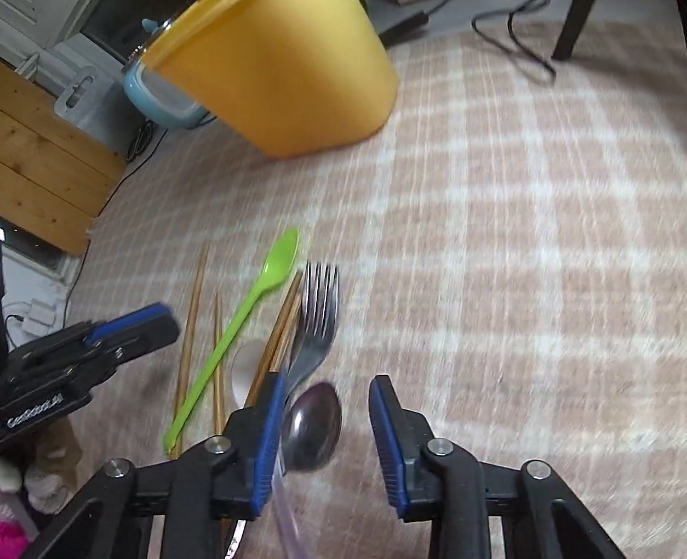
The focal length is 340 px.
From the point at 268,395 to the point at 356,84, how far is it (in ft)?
0.60

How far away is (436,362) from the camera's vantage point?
5.57 inches

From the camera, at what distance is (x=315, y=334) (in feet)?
0.57

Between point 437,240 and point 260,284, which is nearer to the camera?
point 437,240

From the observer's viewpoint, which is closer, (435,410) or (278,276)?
(435,410)

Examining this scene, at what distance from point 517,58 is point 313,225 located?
0.20m

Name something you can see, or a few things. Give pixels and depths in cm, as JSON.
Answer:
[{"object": "metal spoon", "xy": [313, 428], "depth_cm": 14.9}]

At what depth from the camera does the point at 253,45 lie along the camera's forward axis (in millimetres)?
147

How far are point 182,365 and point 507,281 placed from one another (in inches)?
8.65

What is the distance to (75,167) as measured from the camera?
492 mm

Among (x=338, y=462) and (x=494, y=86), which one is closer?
(x=338, y=462)

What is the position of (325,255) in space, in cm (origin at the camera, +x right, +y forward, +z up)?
(-1.1, 19.8, 1.4)

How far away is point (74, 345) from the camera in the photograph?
16.0cm

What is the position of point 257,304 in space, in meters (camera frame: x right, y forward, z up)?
(-0.054, 0.210, -0.016)

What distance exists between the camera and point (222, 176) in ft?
1.01

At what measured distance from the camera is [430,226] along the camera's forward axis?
0.17m

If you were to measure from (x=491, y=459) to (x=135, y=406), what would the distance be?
277 mm

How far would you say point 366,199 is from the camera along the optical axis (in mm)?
200
